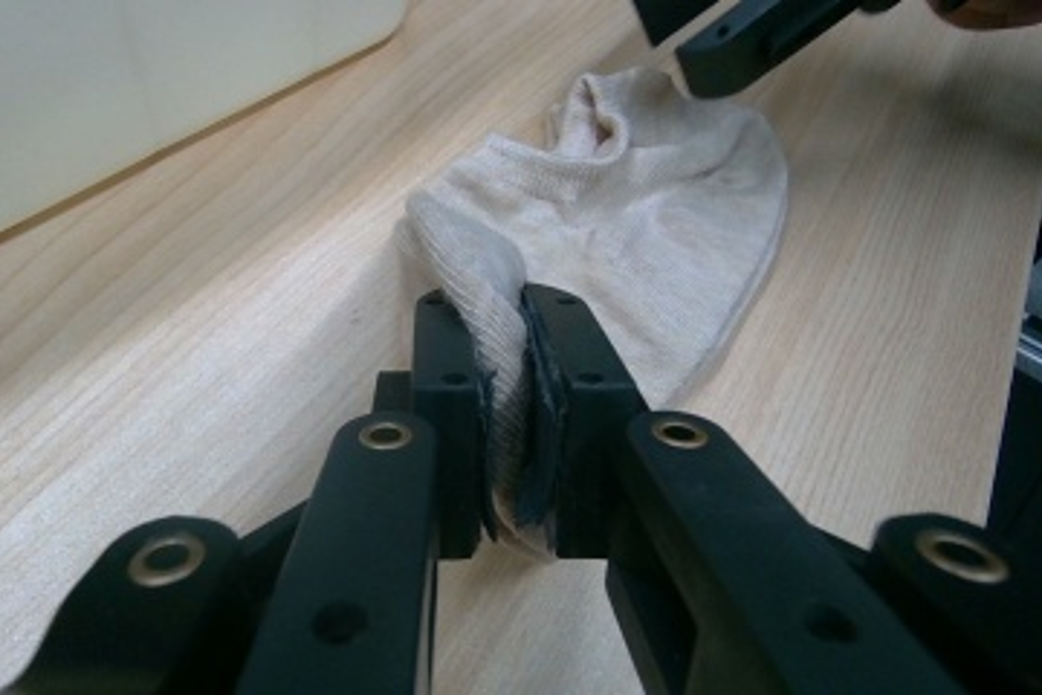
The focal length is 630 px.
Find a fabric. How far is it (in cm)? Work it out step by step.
Position in the image: (629, 215)
Opposite edges: (463, 158), (693, 379)
Size in the image = √((693 - 463)² + (379 - 158)²) = 319 px
True size ≈ 8.7 cm
Distance = focal length × true size / size in the image = 630 × 8.7 / 319 = 17.2 cm
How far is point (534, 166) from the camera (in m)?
0.18
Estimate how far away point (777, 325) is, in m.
0.18
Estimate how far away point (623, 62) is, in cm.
23.6
